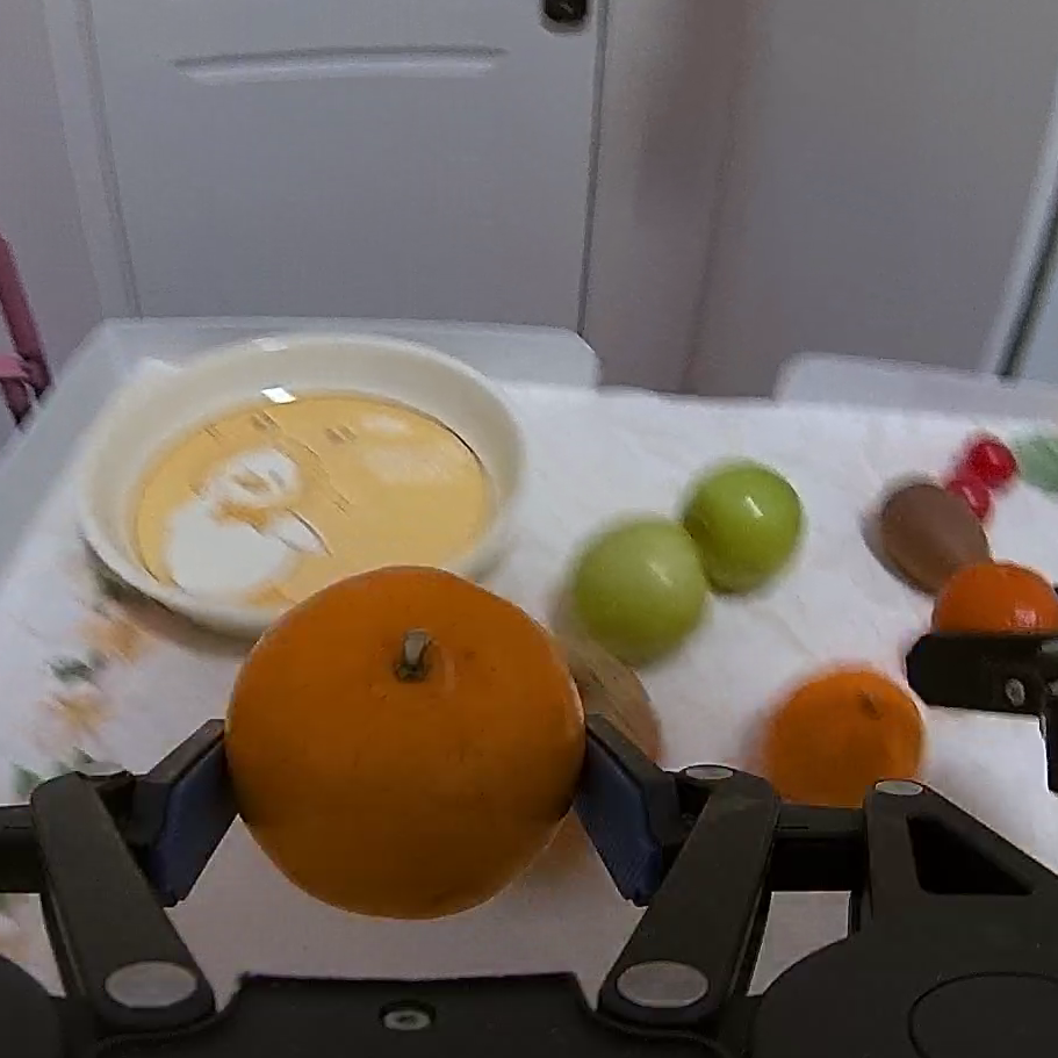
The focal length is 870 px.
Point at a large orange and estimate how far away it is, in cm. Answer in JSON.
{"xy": [409, 734], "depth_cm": 12.0}
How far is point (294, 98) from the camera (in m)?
1.171
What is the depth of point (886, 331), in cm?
65.0
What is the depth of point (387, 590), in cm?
13.7
